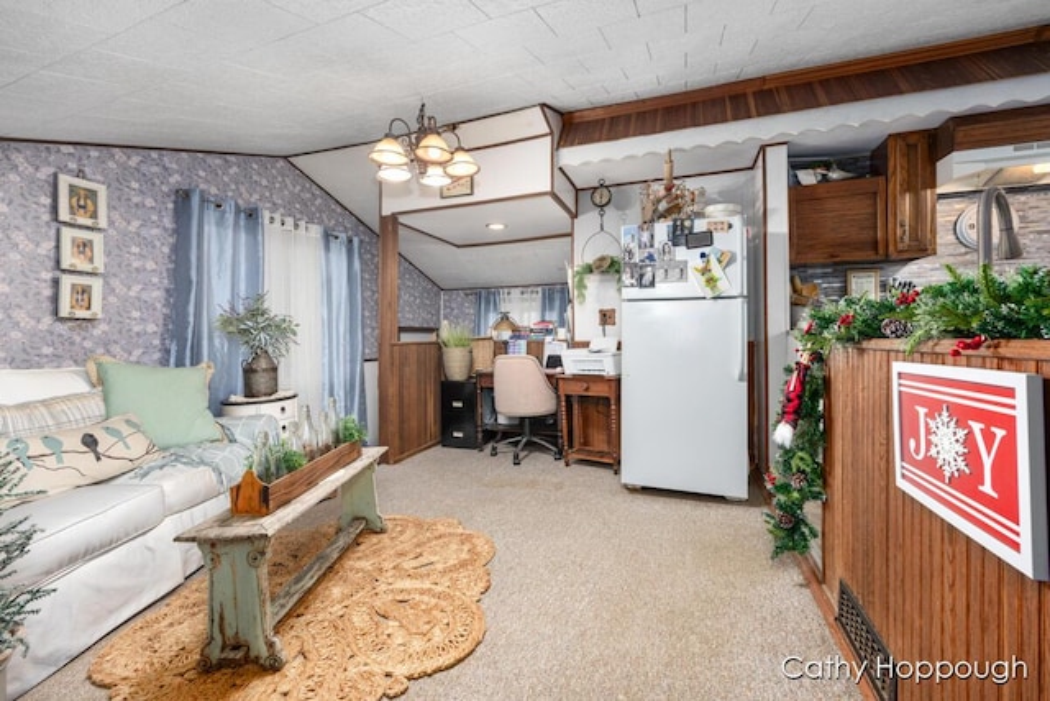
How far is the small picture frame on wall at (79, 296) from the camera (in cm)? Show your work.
Edges: (79, 275), (79, 319)
Real size ≈ 24.7 cm
Size in the image = 319 − 275 = 44 px
Focal length ≈ 440 px
Distance = focal length × real size / size in the image = 440 × 24.7 / 44 = 247.0 cm
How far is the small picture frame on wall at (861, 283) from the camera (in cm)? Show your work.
Edges: (846, 283), (880, 283)
Real size ≈ 24.0 cm
Size in the image = 880 − 846 = 34 px
Distance = focal length × real size / size in the image = 440 × 24.0 / 34 = 310.6 cm
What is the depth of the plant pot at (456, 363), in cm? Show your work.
Edges: (456, 347), (456, 381)
Real size ≈ 33.5 cm
Size in the image = 381 − 347 = 34 px
Distance = focal length × real size / size in the image = 440 × 33.5 / 34 = 433.5 cm
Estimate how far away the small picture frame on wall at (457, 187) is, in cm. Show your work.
Edges: (440, 190), (474, 185)
Real size ≈ 27.0 cm
Size in the image = √((474 − 440)² + (190 − 185)²) = 34 px
Distance = focal length × real size / size in the image = 440 × 27.0 / 34 = 349.4 cm
